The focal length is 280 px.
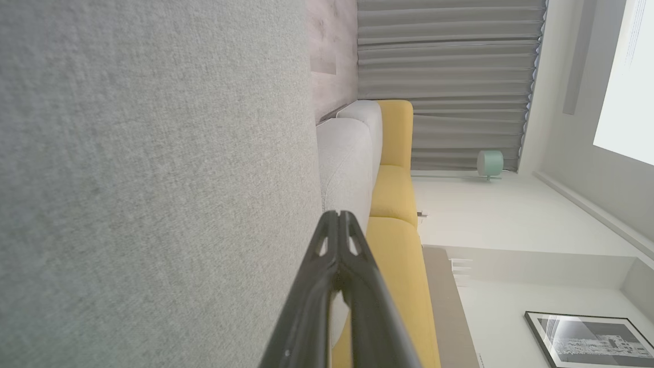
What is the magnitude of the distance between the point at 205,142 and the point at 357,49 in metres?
3.576

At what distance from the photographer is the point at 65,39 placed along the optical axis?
0.094 meters

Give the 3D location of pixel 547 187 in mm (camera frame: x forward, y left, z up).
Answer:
(2945, -2428, -34)

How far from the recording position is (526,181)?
315.0 centimetres

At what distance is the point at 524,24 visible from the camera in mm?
2947

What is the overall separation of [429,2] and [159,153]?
3757 mm

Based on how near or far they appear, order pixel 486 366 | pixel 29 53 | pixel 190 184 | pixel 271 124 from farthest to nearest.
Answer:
pixel 486 366 > pixel 271 124 > pixel 190 184 > pixel 29 53

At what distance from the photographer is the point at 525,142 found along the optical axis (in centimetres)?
328.5

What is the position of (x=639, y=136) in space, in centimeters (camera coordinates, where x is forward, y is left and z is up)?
(211.6, -257.4, 39.8)

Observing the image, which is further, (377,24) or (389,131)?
(377,24)

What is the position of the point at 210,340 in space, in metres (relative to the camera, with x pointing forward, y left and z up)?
(0.164, 0.070, -0.094)

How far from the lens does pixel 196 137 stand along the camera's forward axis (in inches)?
6.01

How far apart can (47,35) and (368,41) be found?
3693mm

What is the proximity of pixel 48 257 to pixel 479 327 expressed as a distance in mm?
2008

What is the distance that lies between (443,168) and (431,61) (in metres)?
1.332

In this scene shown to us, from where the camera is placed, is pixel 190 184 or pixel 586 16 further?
pixel 586 16

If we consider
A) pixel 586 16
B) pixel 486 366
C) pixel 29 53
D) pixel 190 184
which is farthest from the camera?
pixel 586 16

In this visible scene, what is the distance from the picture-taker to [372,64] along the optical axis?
3426 mm

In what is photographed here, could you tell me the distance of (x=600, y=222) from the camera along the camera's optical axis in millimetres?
2159

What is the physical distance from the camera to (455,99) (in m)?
3.354

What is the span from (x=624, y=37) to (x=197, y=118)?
3.412 meters

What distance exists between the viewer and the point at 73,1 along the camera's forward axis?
3.75 inches

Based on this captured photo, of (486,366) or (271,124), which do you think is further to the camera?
(486,366)
